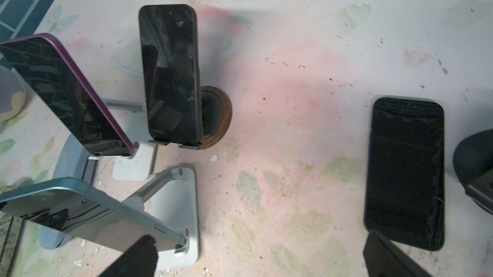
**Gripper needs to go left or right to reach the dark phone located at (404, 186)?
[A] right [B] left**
A

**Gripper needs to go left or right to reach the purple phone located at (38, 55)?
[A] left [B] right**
A

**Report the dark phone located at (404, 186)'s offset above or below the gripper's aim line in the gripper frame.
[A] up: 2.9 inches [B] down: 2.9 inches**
B

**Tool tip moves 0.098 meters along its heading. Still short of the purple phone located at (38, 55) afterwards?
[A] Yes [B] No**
A

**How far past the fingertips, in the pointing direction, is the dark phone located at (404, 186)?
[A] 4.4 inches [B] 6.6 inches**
A

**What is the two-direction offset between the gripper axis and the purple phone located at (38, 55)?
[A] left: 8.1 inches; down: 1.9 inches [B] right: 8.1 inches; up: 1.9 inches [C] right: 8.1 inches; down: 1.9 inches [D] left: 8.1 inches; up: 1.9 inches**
D

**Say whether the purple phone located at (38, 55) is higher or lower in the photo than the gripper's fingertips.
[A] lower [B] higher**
B

